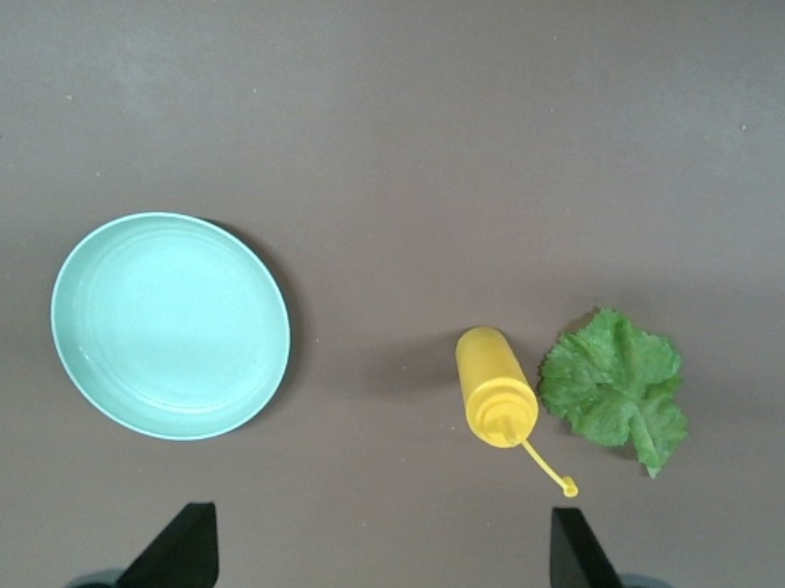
To place a caption next to the yellow squeeze bottle at (500, 398) inside the gap between the yellow squeeze bottle at (500, 398) and the gripper, should it sit to the left or right of the yellow squeeze bottle at (500, 398)? Answer in JSON.
Answer:
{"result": "left"}
In the camera's view, shifting the gripper which way, left or right, would widen the sideways gap to the yellow squeeze bottle at (500, 398)? Answer in JSON.
Answer:
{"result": "left"}
Is the gripper's right side, from the camera's view, the side facing the green lettuce leaf at (610, 375)? Answer in JSON.
Answer:
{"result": "yes"}
